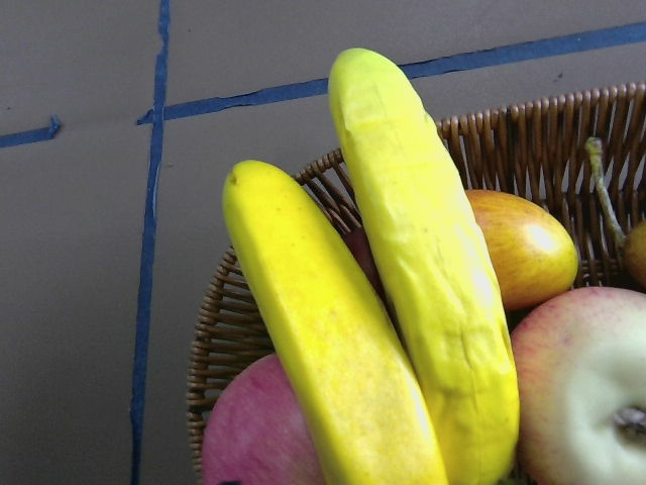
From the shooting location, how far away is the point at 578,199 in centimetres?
21.4

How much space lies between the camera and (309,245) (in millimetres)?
164

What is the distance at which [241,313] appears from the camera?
0.24 m

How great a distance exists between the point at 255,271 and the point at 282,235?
0.02 m

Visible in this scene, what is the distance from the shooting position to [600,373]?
0.14 meters

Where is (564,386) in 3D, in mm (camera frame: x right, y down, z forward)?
(75, 46, 146)

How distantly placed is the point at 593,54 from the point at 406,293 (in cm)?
17.9

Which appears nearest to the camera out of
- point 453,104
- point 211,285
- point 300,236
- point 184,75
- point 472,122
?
point 300,236

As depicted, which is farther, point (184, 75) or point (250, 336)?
point (184, 75)

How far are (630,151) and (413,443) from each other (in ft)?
0.52

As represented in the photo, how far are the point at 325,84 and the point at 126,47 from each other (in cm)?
16.0

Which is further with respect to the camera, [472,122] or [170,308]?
[170,308]

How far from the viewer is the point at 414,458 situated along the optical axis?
0.433 ft

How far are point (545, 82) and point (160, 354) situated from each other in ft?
0.87

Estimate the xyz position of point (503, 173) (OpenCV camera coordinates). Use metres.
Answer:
(0.082, -0.031, 0.214)

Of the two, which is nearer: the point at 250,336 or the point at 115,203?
the point at 250,336

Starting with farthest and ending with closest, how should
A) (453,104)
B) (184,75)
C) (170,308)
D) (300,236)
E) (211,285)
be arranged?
(184,75), (170,308), (453,104), (211,285), (300,236)

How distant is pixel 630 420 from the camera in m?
0.14

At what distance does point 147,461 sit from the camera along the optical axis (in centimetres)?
27.6

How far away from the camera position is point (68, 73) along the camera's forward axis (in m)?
0.35

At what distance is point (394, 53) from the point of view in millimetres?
268

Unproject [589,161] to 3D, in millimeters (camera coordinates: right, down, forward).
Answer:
(114, -34, 200)
